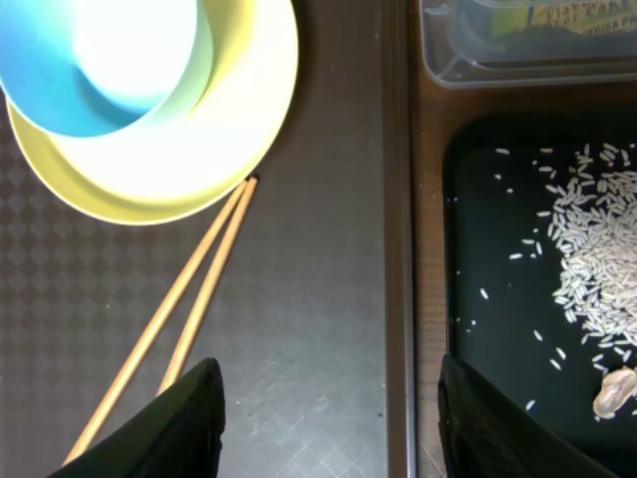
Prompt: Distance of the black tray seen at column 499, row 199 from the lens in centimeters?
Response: 23.0

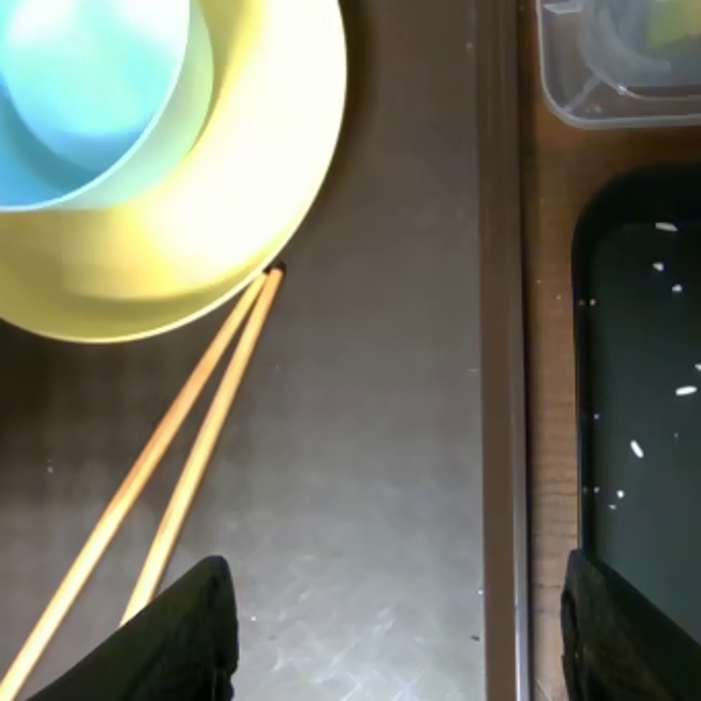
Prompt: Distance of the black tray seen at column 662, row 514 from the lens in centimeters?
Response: 22.9

